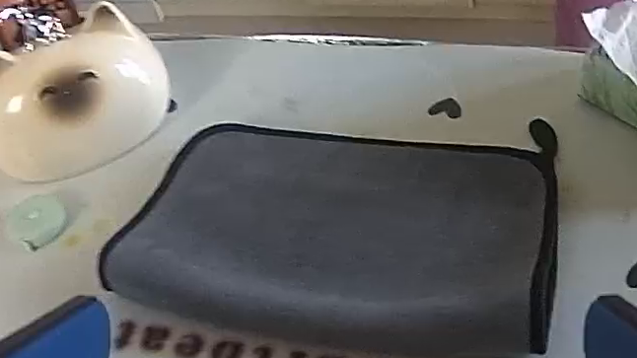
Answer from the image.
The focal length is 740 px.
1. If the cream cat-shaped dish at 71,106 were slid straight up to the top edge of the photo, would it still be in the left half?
yes
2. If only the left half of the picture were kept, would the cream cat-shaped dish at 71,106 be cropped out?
no
